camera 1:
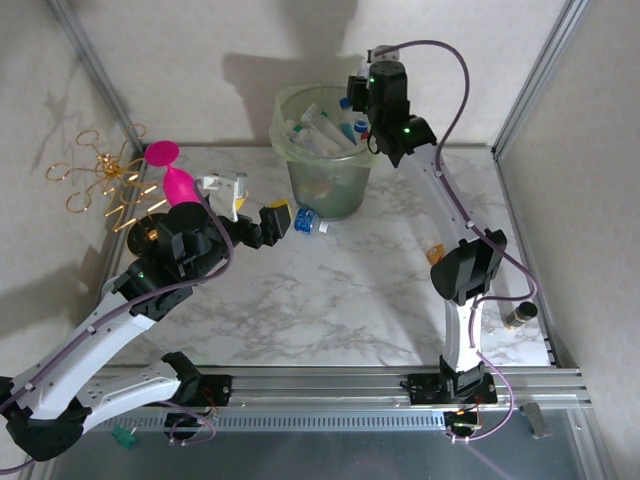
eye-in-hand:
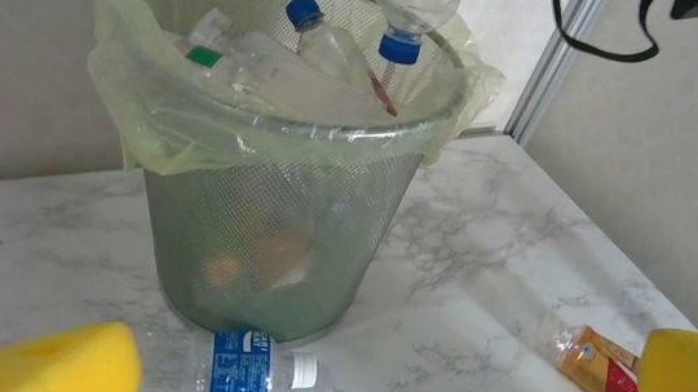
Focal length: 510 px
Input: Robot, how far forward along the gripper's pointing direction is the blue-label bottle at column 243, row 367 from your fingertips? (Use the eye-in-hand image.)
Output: 21.7 cm
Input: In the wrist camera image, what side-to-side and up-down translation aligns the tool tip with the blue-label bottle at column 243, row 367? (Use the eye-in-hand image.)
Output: left by 11.9 cm / down by 25.2 cm
